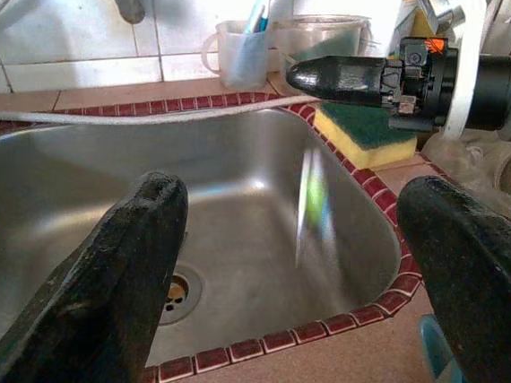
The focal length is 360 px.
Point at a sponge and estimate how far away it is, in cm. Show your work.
Pixel: (364, 132)
Opposite edges: (319, 131), (416, 144)
Span in the image = √((416 − 319)² + (144 − 131)²) = 98 px
Real span ≈ 10.5 cm
Distance from the camera = focal length × real span / span in the image = 360 × 10.5 / 98 = 38.6 cm
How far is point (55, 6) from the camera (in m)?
0.437
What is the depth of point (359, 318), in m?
0.229
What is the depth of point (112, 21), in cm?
46.6
